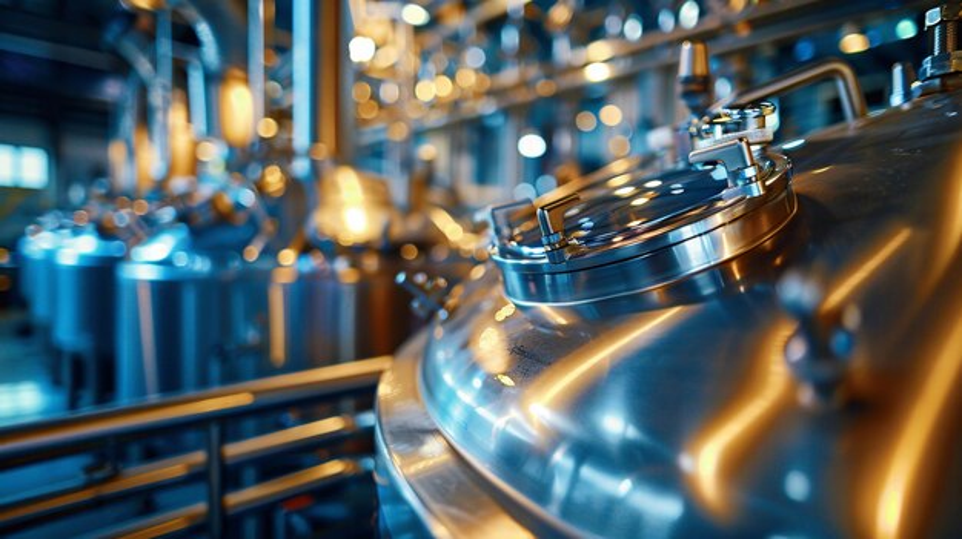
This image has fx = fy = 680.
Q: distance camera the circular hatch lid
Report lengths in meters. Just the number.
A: 0.900
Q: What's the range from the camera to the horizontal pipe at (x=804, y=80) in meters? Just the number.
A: 1.253
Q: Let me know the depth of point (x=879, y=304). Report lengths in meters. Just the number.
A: 0.740
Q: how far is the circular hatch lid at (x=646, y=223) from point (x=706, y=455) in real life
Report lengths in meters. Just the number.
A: 0.332
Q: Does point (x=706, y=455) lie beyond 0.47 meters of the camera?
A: yes
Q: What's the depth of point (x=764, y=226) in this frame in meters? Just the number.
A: 0.859
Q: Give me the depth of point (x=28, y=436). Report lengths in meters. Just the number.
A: 1.057
